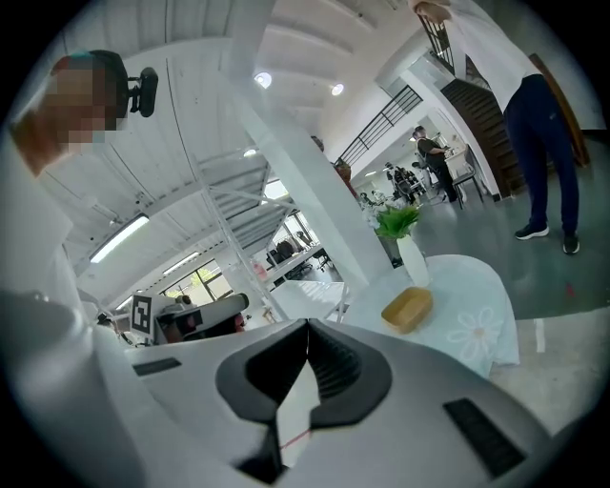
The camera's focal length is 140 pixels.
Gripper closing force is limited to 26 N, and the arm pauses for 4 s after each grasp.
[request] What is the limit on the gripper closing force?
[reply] 26 N.
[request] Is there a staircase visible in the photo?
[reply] Yes, there is.
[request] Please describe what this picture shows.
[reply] A wide-angle view over a gripper holding a thin white piece shows a bright indoor workspace with several people, a white pillar, and a cloth-covered table bearing a vase of greenery and a tan, box-like object.
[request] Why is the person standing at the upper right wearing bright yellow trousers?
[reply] The trousers are dark blue, not yellow.
[request] how much deeper in the frame is the surface at (x=186, y=267) than the container located at (x=407, y=309)
[reply] 126.4 inches.
[request] Camera distance of the surface at (x=272, y=156)?
[reply] 31.5 inches.
